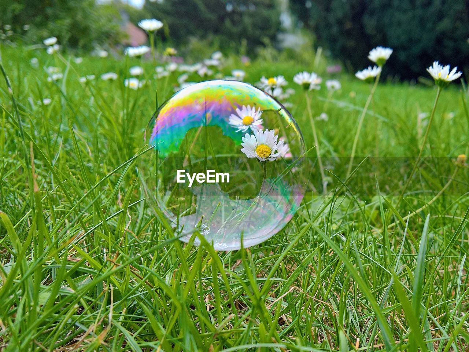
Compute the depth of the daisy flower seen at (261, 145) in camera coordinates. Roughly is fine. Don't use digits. Twenty-four centimetres
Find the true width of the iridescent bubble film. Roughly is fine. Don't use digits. Nine centimetres
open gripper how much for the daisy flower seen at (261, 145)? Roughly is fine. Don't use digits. Two centimetres
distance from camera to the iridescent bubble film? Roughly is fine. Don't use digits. Twenty-eight centimetres
